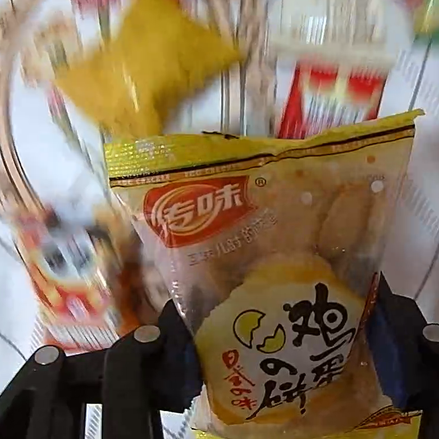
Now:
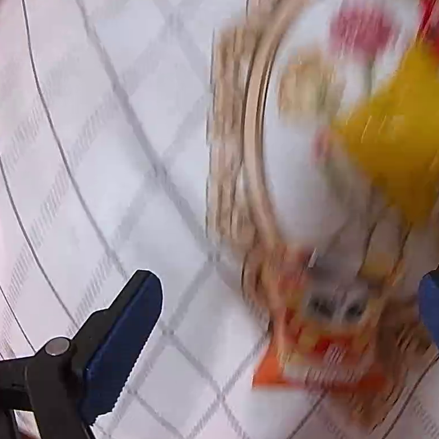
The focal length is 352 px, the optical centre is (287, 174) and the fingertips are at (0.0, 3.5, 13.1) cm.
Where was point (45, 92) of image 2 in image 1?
out of view
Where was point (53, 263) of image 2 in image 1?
out of view
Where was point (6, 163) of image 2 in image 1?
out of view
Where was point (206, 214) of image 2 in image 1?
out of view
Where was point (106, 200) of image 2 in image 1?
out of view
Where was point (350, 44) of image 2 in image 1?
[88, 2]
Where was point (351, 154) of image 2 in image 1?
[78, 105]
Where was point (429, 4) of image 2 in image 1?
out of view
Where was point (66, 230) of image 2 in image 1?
out of view
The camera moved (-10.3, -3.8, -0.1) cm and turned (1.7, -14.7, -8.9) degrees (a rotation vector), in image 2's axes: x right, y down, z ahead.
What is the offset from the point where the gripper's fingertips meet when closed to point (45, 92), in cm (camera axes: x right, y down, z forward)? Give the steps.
Same point in image 1: out of view, so can't triangulate
Depth by eye ≈ 21.6 cm
Right of the camera ≈ -18.4 cm
Down from the camera ≈ -6.3 cm
From the fingertips = (right, down, depth) - fingertips = (-18.4, -6.3, 21.6) - (0.0, 3.5, 13.1) = (-18.4, -9.8, 8.5) cm
Between the fingers? no
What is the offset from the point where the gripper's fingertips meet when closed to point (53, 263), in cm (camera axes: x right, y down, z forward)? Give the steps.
Same point in image 1: out of view, so can't triangulate
Depth by eye ≈ 20.9 cm
Right of the camera ≈ -17.0 cm
Down from the camera ≈ 6.5 cm
From the fingertips = (right, down, depth) - fingertips = (-17.0, 6.5, 20.9) - (0.0, 3.5, 13.1) = (-17.0, 3.0, 7.8) cm
Between the fingers? no
